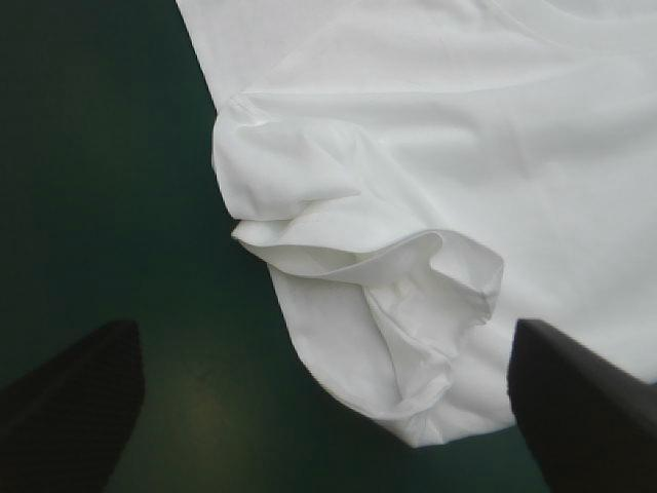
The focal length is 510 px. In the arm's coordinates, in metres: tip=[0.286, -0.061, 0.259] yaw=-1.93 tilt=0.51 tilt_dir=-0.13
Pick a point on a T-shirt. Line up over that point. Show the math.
T-shirt: pixel (436, 164)
Going straight down, the gripper lands at: (366, 314)
Offset right in the image ≈ 0.045 m
Offset up in the image ≈ 0.087 m
Image right, in the arm's axes = (cos(yaw), sin(yaw)) = (cos(-1.93), sin(-1.93)) = (-0.352, -0.936)
Image up, in the arm's axes = (-sin(yaw), cos(yaw)) = (0.936, -0.352)
Move = offset right × image right + offset up × image up = 0.045 × (-0.352, -0.936) + 0.087 × (0.936, -0.352) = (0.066, -0.073) m
Goal = tip + move = (0.286, -0.061) + (0.066, -0.073) = (0.352, -0.134) m
Distance to move = √(0.066² + (-0.073)²) = 0.098 m
Lined up before moving (within 0.02 m)? 0.098 ≥ 0.02, so no
